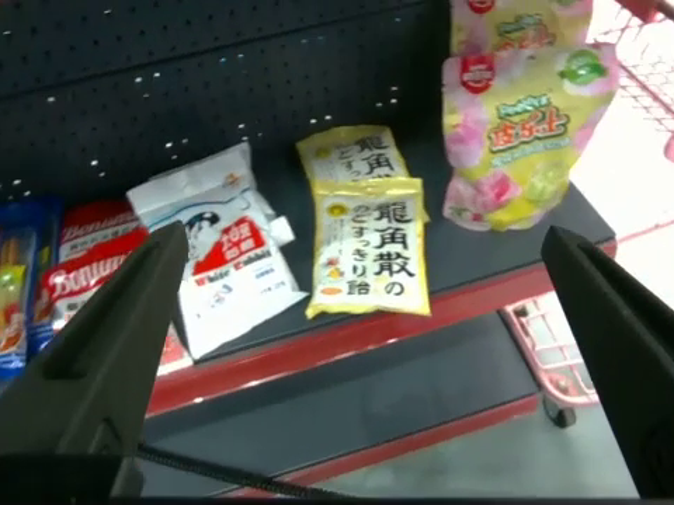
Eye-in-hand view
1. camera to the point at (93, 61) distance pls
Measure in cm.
50.5 centimetres
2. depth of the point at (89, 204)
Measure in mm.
628 millimetres
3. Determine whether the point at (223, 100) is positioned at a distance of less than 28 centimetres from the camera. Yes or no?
No
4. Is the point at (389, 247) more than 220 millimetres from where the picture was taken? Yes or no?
Yes
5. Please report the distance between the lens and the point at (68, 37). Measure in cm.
48.1 centimetres
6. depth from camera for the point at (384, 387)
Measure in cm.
86.0 centimetres
